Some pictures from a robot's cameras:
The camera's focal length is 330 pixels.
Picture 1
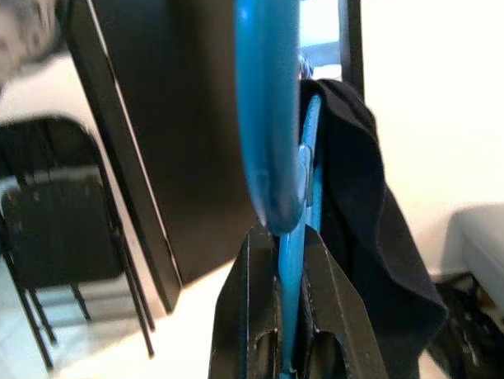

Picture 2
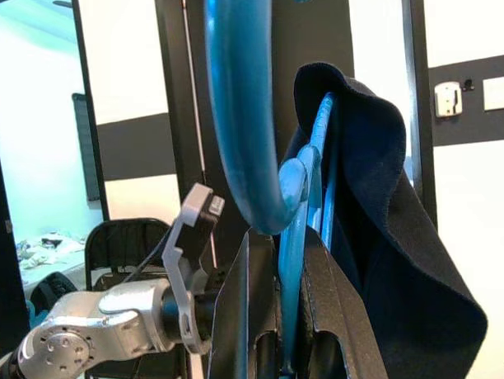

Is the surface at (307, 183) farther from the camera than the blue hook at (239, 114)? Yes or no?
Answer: yes
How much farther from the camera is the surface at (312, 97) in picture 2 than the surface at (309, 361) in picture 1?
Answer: 3.0 inches
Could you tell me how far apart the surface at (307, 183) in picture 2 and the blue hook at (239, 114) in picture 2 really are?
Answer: 1.2 inches
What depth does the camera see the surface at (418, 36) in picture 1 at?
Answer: 32.0 inches
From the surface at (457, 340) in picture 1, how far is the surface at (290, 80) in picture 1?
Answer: 39.7 inches
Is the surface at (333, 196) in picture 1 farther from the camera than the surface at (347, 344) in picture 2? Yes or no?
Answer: yes
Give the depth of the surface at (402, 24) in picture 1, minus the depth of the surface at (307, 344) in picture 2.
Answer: 29.2 inches
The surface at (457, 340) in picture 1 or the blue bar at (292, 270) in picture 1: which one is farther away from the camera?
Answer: the surface at (457, 340) in picture 1
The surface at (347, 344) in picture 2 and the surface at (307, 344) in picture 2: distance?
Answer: 0.3 inches
